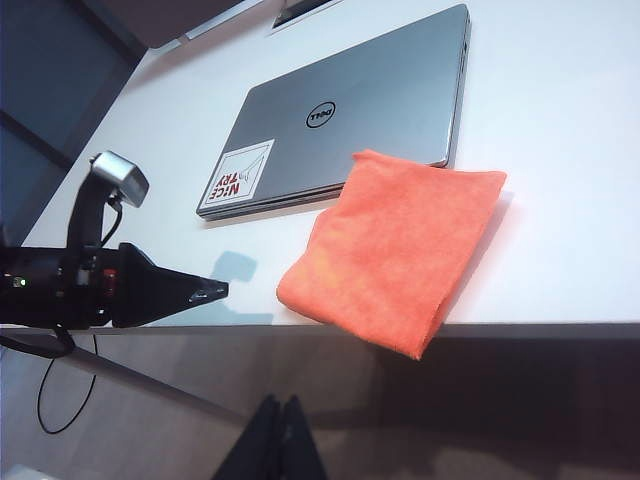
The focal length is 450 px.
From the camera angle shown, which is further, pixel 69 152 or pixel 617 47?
pixel 69 152

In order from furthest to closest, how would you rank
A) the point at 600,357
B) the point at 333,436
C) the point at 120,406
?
the point at 120,406, the point at 333,436, the point at 600,357

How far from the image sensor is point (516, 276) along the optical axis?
31.4 cm

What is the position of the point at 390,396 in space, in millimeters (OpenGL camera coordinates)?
(167, -407, -1173)

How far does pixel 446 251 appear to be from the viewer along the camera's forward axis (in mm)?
334

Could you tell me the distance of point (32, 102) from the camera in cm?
281.5

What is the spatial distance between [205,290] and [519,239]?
0.789 feet

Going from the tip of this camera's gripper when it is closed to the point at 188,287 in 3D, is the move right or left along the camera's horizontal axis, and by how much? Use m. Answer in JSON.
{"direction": "left", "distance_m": 0.098}

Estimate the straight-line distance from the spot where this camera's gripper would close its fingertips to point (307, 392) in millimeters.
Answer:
1285

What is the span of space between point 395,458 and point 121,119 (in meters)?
1.003

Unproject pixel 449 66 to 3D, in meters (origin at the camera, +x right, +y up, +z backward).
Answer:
(0.122, 0.170, -0.452)

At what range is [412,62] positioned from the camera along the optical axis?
490mm

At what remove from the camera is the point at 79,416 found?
183.7 cm

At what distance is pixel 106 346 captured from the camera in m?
2.003

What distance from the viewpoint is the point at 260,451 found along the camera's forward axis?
81mm

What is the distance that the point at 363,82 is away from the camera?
1.705 ft

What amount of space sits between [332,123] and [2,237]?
0.327m

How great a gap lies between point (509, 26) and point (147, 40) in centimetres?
92.7

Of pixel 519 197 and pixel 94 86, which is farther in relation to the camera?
pixel 94 86

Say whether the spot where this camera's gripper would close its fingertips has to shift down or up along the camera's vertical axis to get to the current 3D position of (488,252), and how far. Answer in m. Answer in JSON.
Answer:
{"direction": "up", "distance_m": 0.027}

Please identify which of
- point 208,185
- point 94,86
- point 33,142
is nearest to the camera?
point 208,185

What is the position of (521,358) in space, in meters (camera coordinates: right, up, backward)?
(0.453, -0.278, -1.058)

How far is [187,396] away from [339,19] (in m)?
1.021

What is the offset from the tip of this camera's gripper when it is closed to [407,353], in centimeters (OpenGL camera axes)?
(6.5, -4.1, -21.4)

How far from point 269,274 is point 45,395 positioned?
214.0cm

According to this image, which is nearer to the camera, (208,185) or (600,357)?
(208,185)

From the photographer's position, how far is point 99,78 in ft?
10.129
